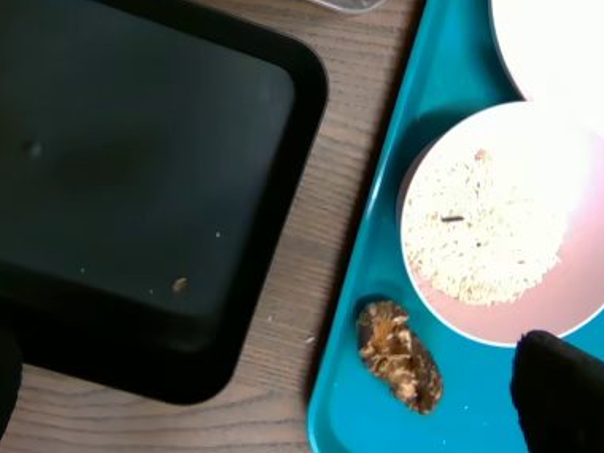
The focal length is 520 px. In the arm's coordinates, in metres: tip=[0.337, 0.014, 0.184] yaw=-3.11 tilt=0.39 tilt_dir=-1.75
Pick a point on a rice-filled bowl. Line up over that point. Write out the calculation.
Rice-filled bowl: pixel (518, 201)
Spot straight below the gripper: (236, 206)
Error right in the picture ≈ 0.151 m
Error up in the picture ≈ 0.005 m
Picture right, in the arm's axes = (cos(yaw), sin(yaw)) = (cos(-3.11), sin(-3.11)) = (-1.000, -0.032)
Picture up, in the arm's axes = (-sin(yaw), cos(yaw)) = (0.032, -1.000)
Move = error right * picture right + error up * picture up = 0.151 * (-1.000, -0.032) + 0.005 * (0.032, -1.000) = (-0.151, -0.010) m
Goal = tip + move = (0.337, 0.014) + (-0.151, -0.010) = (0.186, 0.004) m
Distance to move = sqrt((-0.151)^2 + (-0.010)^2) = 0.151 m
Lined up before the move (within 0.02 m)? 0.151 >= 0.02, so no
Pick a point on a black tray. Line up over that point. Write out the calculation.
Black tray: pixel (38, 127)
Spot straight below the gripper: (236, 206)
Error right in the picture ≈ -0.104 m
Error up in the picture ≈ 0.041 m
Picture right, in the arm's axes = (cos(yaw), sin(yaw)) = (cos(-3.11), sin(-3.11)) = (-1.000, -0.032)
Picture up, in the arm's axes = (-sin(yaw), cos(yaw)) = (0.032, -1.000)
Move = error right * picture right + error up * picture up = -0.104 * (-1.000, -0.032) + 0.041 * (0.032, -1.000) = (0.105, -0.038) m
Goal = tip + move = (0.337, 0.014) + (0.105, -0.038) = (0.442, -0.024) m
Distance to move = sqrt(0.105^2 + (-0.038)^2) = 0.112 m
Lined up before the move (within 0.02 m)? 0.112 >= 0.02, so no
